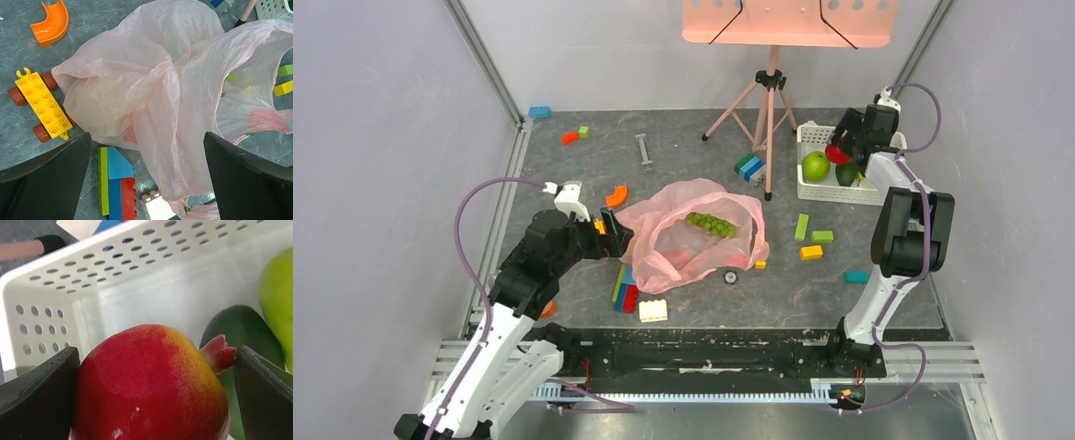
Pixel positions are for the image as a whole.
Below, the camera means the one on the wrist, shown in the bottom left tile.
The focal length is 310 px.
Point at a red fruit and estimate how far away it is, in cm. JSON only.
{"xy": [151, 402], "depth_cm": 10.8}
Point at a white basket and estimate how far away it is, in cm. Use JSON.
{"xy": [180, 237], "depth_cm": 21.7}
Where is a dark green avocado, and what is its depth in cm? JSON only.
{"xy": [241, 330], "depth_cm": 19.1}
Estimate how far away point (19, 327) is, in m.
0.22
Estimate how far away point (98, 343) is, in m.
0.28
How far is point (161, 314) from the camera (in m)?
0.26
